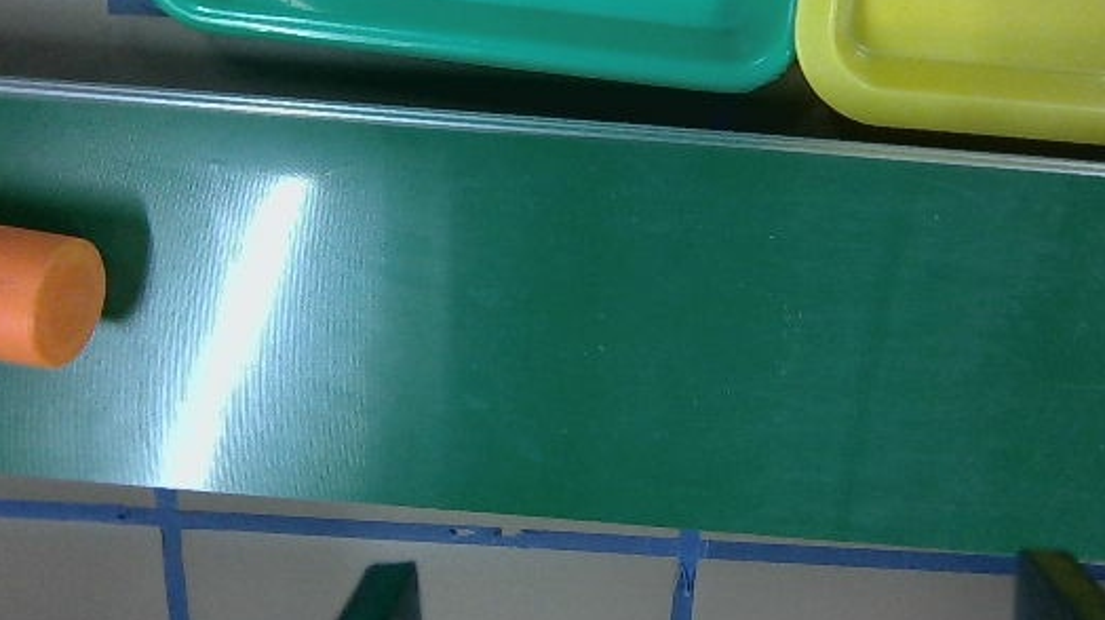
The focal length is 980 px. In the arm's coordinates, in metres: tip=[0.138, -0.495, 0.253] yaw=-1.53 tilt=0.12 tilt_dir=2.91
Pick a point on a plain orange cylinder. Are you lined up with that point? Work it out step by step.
Plain orange cylinder: pixel (32, 287)
Spot straight below the gripper: (691, 272)
Offset right in the image ≈ -0.210 m
Offset up in the image ≈ 0.008 m
Image right, in the arm's axes = (cos(yaw), sin(yaw)) = (cos(-1.53), sin(-1.53)) = (0.041, -0.999)
Image up, in the arm's axes = (-sin(yaw), cos(yaw)) = (0.999, 0.041)
Move = offset right × image right + offset up × image up = -0.210 × (0.041, -0.999) + 0.008 × (0.999, 0.041) = (-0.001, 0.210) m
Goal = tip + move = (0.138, -0.495) + (-0.001, 0.210) = (0.137, -0.285) m
Length of the move = √((-0.001)² + 0.210²) = 0.210 m
Lined up (within 0.02 m)? 0.210 ≥ 0.02, so no
